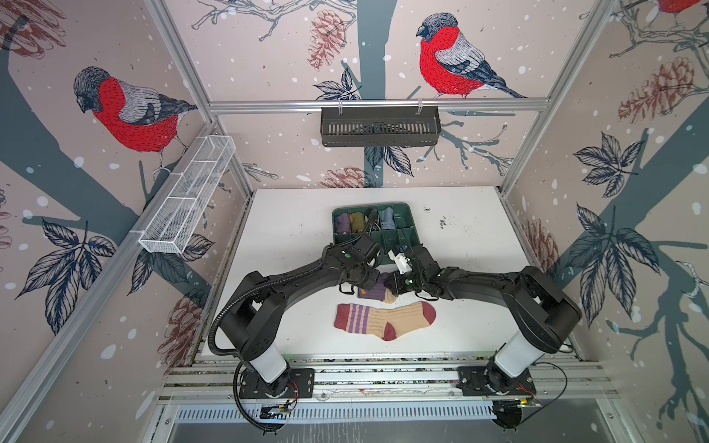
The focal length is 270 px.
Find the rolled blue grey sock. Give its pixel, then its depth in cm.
(388, 222), 102.1 cm
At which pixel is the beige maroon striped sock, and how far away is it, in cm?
(387, 323), 84.1 cm
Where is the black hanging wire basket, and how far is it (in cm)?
(370, 129), 107.4 cm
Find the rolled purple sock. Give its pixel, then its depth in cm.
(344, 222), 102.3 cm
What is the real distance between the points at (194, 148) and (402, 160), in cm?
77.2
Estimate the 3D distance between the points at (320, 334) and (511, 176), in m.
1.021
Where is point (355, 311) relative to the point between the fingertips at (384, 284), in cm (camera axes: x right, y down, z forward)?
-9.6, 8.1, -3.4
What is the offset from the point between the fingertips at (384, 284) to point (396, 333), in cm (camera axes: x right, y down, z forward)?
3.1, 13.3, -7.8
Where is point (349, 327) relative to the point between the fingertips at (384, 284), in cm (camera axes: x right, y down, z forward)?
-11.2, 11.8, -6.4
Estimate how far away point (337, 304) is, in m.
0.882
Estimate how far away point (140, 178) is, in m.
0.692
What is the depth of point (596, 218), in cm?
76.0
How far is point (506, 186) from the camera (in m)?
1.227
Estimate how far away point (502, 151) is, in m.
1.116
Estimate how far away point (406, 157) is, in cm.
115.4
